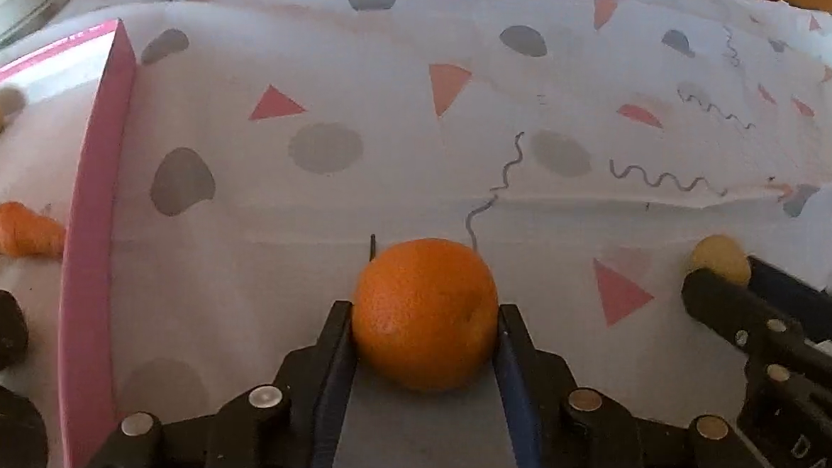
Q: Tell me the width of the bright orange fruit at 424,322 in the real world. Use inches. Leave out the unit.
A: 1.4
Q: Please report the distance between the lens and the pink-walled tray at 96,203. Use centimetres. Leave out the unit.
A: 11.8
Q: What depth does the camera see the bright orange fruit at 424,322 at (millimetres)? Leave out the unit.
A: 97
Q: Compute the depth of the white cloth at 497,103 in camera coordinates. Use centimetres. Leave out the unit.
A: 20.8
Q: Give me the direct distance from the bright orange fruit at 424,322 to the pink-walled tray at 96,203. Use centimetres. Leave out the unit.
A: 11.7
